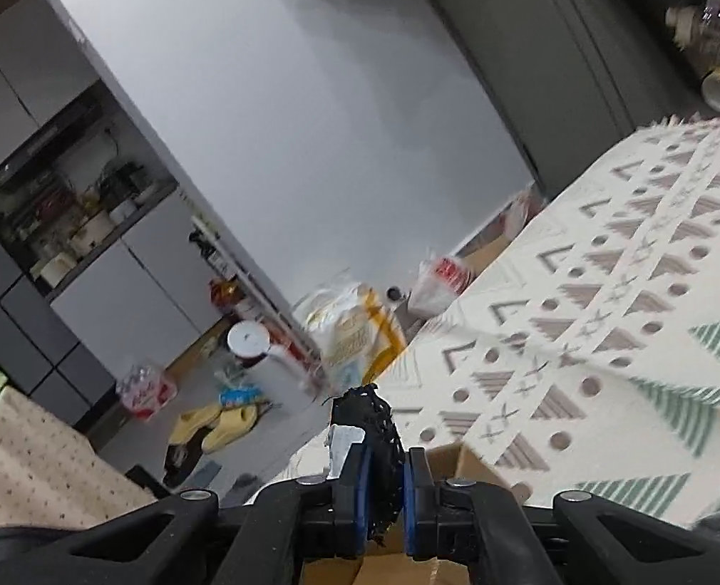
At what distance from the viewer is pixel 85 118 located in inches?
97.49

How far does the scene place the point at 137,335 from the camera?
94.71 inches

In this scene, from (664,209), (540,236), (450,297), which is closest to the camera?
(664,209)

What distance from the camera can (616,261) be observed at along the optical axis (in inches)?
18.29

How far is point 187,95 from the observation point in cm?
126.4

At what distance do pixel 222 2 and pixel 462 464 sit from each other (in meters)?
1.377

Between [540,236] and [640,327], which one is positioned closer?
[640,327]

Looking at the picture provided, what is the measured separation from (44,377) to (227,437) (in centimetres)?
171.5

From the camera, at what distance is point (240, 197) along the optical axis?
1.359 meters

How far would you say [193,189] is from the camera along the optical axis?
1.350 metres

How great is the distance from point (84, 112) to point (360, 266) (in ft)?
6.229

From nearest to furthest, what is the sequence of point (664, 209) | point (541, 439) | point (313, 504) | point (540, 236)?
1. point (313, 504)
2. point (541, 439)
3. point (664, 209)
4. point (540, 236)

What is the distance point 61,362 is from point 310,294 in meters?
2.073

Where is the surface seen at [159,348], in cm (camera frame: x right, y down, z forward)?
(-97.9, 26.2, 245.6)

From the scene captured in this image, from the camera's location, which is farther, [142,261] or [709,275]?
[142,261]

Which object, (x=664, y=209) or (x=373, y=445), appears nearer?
(x=373, y=445)

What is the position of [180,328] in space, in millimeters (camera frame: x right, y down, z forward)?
(-874, 164, 2489)

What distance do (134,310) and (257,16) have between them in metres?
1.585

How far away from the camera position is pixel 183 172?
1.311 metres

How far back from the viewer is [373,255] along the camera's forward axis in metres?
1.509

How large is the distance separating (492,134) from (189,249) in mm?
1518

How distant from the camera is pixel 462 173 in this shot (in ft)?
5.239

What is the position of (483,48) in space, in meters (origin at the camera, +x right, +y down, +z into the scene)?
(0.366, -0.750, 1.476)
